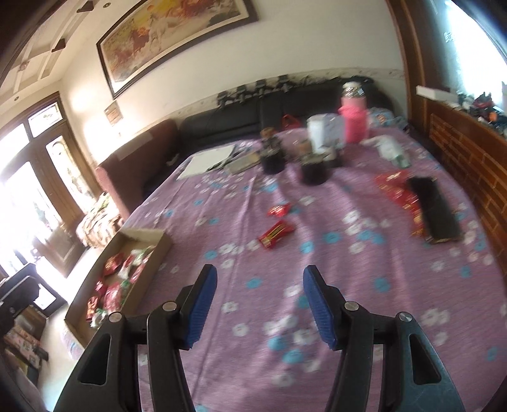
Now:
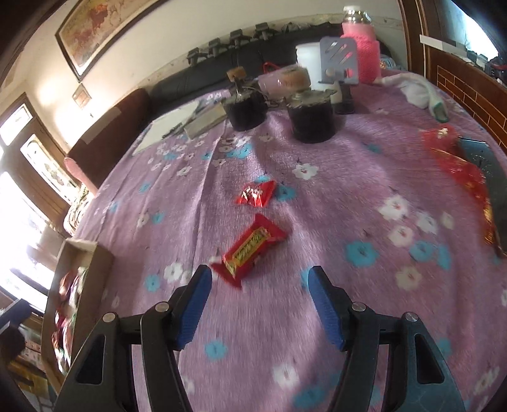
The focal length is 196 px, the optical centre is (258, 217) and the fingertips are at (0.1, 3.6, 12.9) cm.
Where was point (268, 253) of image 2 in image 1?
[285, 236]
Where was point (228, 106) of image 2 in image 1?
[262, 157]
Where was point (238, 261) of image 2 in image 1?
[270, 238]
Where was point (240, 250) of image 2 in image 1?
[271, 233]
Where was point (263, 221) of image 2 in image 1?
[283, 222]
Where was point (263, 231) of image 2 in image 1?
[283, 225]
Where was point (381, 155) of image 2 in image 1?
[350, 192]
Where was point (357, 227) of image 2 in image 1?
[331, 226]
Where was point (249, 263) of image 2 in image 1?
[275, 239]
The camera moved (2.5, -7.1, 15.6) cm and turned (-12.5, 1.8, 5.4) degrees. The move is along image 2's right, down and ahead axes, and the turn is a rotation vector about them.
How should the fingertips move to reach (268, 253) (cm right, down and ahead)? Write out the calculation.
Match in image 1: (285, 236)
Lens distortion: small
With the camera's turn undone = (285, 236) rotated by (12.5, -1.8, -5.4) degrees = (278, 191)
Parallax in y = 191 - 253 = -62 px
Pixels from centre = 191 - 217 = -26 px
Depth = (focal length · move down - pixels from centre · move ahead) / parallax = (196 · (-7.1) - (-26) · 15.6) / (-62) = (-1391.6 - (-405.6)) / (-62) = -986 / (-62) = 15.9 cm
Right of the camera = (x - centre x) · depth / focal length = (268 - 258) · 15.9 / 196 = 0.8 cm
Down from the camera = (y - centre y) · depth / focal length = (253 - 217) · 15.9 / 196 = 2.9 cm
From the fingertips = (right, down, depth) - fingertips = (0.8, 2.9, 15.9) - (0.1, 3.6, 12.9) = (0.7, -0.7, 3.0) cm
Would the fingertips close on that exact spot? no
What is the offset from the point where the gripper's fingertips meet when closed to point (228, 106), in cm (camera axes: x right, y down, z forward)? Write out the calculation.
Match in image 1: (262, 157)
Lens distortion: too large to triangulate
Depth ≈ 27.1 cm
Right of the camera ≈ -4.8 cm
Down from the camera ≈ -17.7 cm
From the fingertips = (right, down, depth) - fingertips = (-4.8, -17.7, 27.1) - (0.1, 3.6, 12.9) = (-4.9, -21.3, 14.2) cm
Would the fingertips close on that exact spot? no
